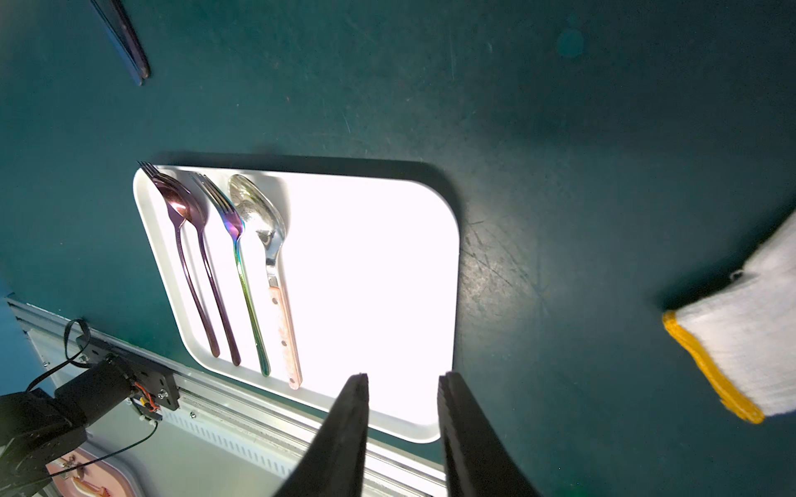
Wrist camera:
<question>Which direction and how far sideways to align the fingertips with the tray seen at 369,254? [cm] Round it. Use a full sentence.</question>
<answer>The left-right offset of the tray with respect to the end effector is 3cm left.</answer>
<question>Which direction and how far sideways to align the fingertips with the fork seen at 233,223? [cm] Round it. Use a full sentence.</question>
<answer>The left-right offset of the fork seen at 233,223 with respect to the end effector is 15cm left.</answer>
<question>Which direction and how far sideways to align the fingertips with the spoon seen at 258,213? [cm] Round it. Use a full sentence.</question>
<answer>The left-right offset of the spoon seen at 258,213 with respect to the end effector is 12cm left.</answer>
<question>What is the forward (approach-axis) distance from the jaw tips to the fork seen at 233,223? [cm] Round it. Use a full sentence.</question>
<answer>The gripper's remaining advance to be level with the fork seen at 233,223 is 16cm.</answer>
